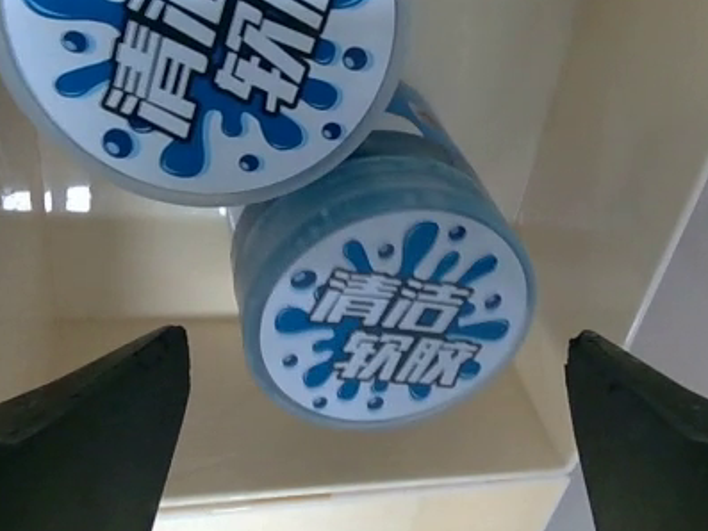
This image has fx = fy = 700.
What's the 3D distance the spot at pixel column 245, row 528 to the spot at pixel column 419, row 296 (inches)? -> 7.7 in
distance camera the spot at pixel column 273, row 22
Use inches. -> 4.3 in
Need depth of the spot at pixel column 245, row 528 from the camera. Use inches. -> 11.8 in
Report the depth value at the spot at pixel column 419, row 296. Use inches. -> 5.8 in
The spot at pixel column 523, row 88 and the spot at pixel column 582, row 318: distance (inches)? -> 2.7 in
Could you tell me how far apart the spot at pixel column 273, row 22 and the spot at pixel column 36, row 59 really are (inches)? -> 1.4 in
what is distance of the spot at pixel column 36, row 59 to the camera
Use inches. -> 4.2 in
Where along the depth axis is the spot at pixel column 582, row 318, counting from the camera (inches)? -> 7.5 in
